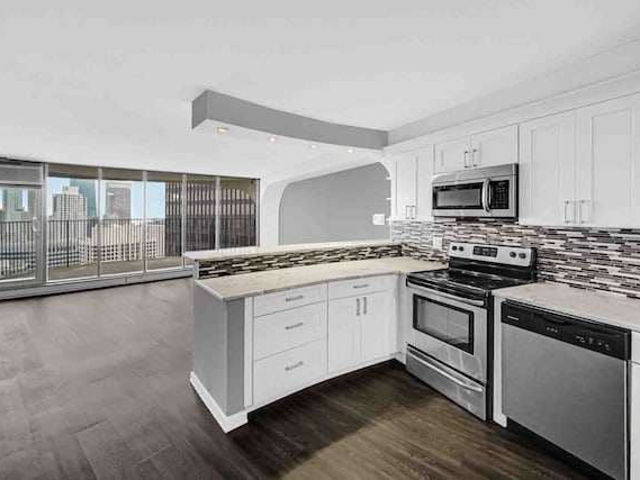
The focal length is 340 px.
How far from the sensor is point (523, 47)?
6.52ft

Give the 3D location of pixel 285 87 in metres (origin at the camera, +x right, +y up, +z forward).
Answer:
(-0.26, 1.13, 2.54)

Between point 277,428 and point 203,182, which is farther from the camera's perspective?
point 203,182

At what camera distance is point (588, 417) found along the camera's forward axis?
1776 mm

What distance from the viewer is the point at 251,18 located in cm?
169

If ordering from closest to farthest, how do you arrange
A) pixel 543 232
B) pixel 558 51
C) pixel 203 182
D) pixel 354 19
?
pixel 354 19, pixel 558 51, pixel 543 232, pixel 203 182

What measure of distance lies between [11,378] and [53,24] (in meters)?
2.82

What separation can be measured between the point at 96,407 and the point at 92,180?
5378 millimetres

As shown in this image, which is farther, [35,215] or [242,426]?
[35,215]

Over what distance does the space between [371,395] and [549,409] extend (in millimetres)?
1158

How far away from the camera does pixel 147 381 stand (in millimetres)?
2842

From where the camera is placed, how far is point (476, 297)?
7.62ft

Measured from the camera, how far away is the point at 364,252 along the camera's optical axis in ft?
12.0

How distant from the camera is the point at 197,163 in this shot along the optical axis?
6.18m

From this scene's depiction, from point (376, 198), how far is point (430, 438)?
3942mm

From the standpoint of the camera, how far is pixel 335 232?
21.4ft

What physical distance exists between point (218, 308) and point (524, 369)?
195 centimetres

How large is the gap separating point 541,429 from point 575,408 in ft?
0.90

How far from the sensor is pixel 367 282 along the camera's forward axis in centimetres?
288

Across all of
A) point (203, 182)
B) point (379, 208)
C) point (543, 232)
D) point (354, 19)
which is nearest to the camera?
point (354, 19)

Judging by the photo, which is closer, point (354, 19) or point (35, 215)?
point (354, 19)

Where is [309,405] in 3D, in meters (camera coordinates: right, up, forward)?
(-0.07, -1.21, 2.51)

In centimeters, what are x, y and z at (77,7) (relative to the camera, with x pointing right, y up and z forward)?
(-113, 108, 159)
